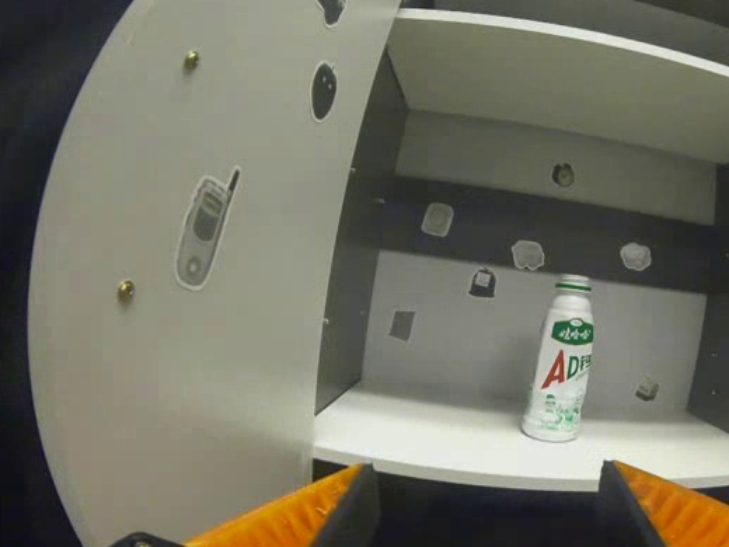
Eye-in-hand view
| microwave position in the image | No microwave visible. |
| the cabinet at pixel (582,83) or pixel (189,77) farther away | The cabinet at pixel (582,83). |
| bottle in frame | Yes. |
